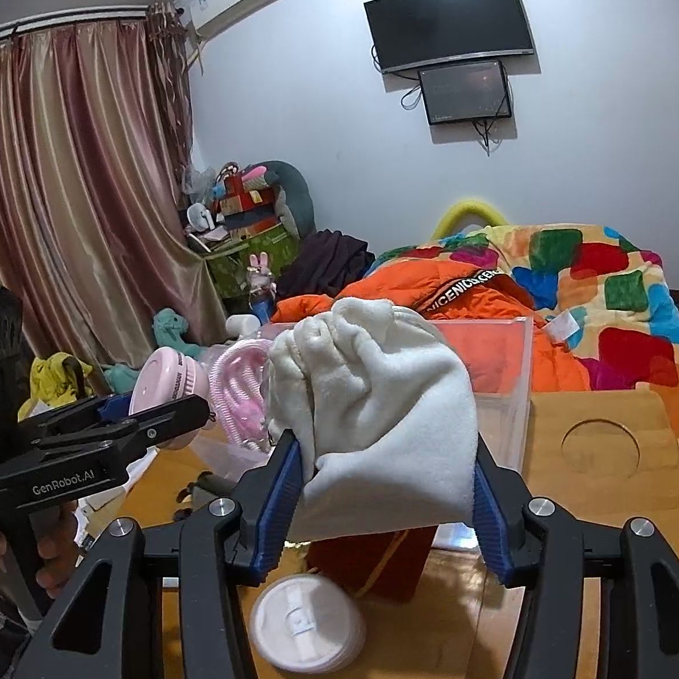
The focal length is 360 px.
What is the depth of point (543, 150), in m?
1.346
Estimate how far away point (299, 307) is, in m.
0.572
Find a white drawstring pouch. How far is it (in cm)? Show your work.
Pixel: (384, 394)
Edges: (269, 427), (476, 402)
Span in the image = √((476 − 269)² + (427 − 402)²) = 209 px
Actual span ≈ 7.0 cm
Distance from the camera = focal length × actual span / span in the image = 360 × 7.0 / 209 = 12.1 cm
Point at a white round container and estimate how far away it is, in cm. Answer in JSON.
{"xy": [306, 622], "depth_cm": 15.4}
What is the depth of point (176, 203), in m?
1.734
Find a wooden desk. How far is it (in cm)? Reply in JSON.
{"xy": [603, 486], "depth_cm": 21.0}
